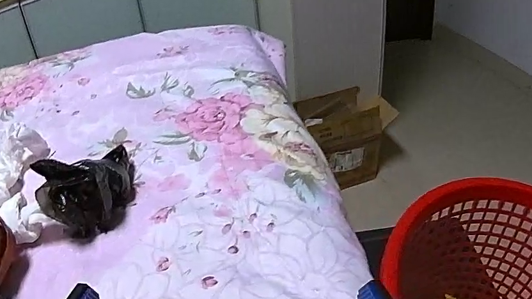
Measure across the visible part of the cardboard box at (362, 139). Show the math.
Actual size ≈ 27.6 cm
Endpoints: (336, 92), (378, 167)
Apparent size = sqrt((378 - 336)^2 + (167 - 92)^2) = 86 px
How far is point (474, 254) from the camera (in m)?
0.298
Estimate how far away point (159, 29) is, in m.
1.185
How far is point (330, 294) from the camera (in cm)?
19.7
